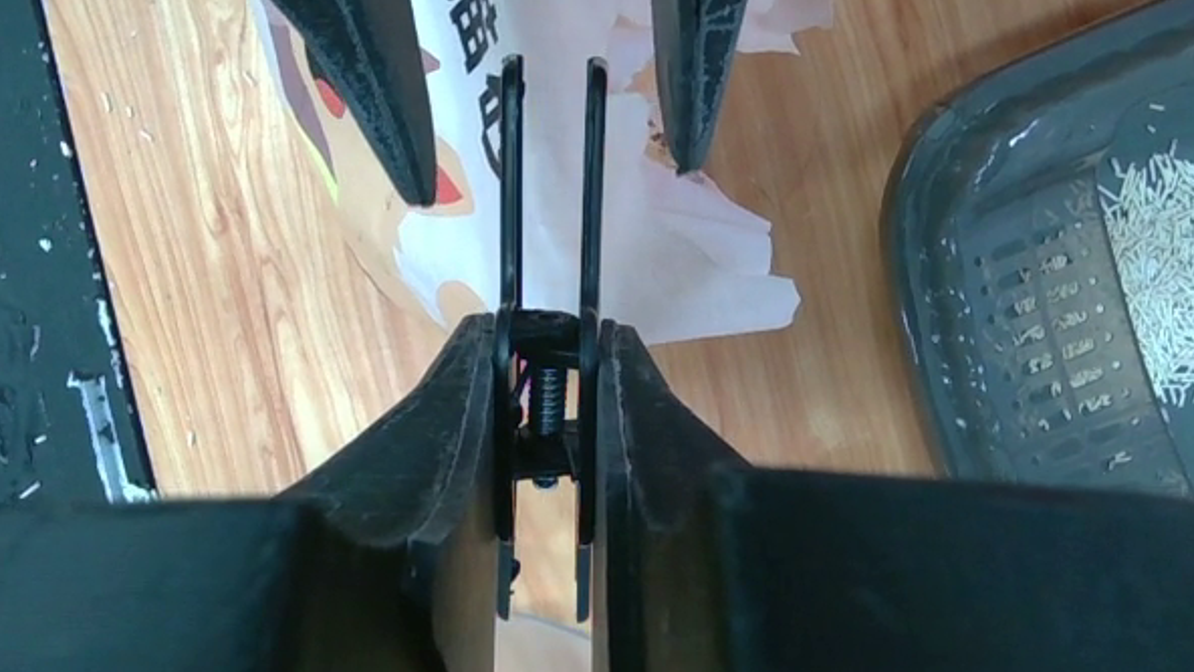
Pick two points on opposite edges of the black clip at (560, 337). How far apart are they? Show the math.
Physical span ≈ 1.5 cm
Endpoints: (497, 336), (598, 339)
Span in pixels = √((598 − 497)² + (339 − 336)²) = 101 px
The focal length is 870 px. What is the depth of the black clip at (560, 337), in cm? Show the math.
Distance from the camera = focal length × physical span ÷ span in pixels = 870 × 1.5 ÷ 101 = 12.9 cm
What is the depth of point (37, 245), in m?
0.39
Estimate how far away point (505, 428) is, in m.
0.12
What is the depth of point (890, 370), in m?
0.37
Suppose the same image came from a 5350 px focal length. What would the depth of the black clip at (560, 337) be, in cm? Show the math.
Distance from the camera = focal length × physical span ÷ span in pixels = 5350 × 1.5 ÷ 101 = 79.5 cm
